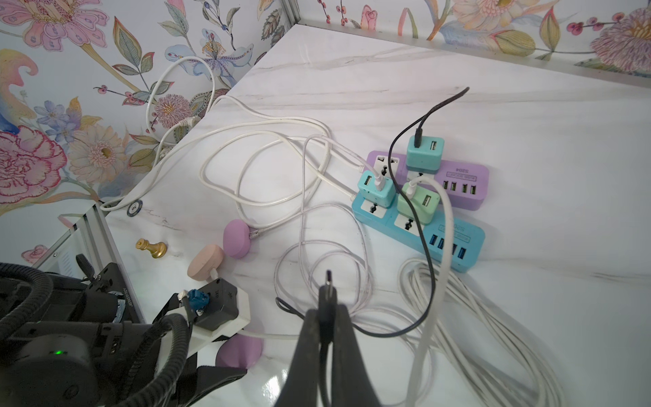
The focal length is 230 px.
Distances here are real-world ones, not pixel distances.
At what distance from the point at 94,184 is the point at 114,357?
55.2cm

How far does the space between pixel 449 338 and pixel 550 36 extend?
465mm

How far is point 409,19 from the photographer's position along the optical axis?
490 millimetres

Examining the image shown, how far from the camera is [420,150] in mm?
281

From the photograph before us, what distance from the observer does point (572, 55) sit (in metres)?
0.365

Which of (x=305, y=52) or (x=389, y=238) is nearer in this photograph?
(x=389, y=238)

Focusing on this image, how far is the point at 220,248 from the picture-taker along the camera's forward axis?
1.258ft

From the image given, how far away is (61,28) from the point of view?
16.72 inches

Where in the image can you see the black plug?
(328, 279)

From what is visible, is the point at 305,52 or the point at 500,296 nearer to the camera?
the point at 500,296

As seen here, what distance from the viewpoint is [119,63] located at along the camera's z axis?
1.642 feet

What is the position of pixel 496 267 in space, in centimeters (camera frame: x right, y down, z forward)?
(21.1, 8.0, 26.9)

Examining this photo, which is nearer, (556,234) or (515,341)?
(515,341)

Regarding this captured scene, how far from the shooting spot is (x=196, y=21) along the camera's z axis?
56.2 cm

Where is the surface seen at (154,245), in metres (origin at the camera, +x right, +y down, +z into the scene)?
(-0.308, 0.087, 0.427)

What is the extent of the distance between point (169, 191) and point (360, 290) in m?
0.461

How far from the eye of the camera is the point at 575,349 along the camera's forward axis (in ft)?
0.728

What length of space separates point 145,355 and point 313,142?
1.178 feet
